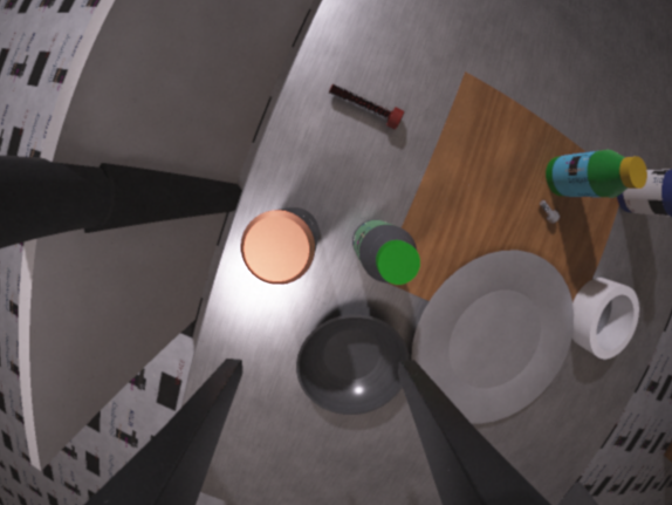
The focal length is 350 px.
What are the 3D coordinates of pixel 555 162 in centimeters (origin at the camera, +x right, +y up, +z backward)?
(25.8, 10.7, -34.7)

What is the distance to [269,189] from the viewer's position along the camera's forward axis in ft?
1.185

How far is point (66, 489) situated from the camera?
1.153 metres

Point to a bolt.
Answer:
(370, 106)

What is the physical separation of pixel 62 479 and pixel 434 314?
2.038 meters

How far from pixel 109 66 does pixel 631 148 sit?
0.663 meters

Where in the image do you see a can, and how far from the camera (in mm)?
(280, 245), 236 mm

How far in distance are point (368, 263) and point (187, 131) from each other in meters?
0.434

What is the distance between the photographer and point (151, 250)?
558mm

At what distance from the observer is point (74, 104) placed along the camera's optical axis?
24.8 centimetres

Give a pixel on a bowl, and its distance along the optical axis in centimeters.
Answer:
(351, 364), 38.8 centimeters

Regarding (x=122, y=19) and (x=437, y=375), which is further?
(x=437, y=375)

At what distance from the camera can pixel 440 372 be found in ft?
1.267

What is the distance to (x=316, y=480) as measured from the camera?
41.9 cm

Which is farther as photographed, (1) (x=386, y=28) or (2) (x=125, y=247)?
(2) (x=125, y=247)

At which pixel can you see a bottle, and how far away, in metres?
[390, 257], 0.238 metres

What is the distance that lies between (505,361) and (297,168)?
34.1 centimetres

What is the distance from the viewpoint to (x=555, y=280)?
0.370 m

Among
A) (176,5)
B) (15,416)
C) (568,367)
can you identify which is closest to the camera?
(176,5)

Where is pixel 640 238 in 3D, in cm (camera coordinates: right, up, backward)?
(45.3, 2.5, -38.0)

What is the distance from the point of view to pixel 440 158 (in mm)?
360

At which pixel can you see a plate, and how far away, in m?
[495,334], 0.387 m
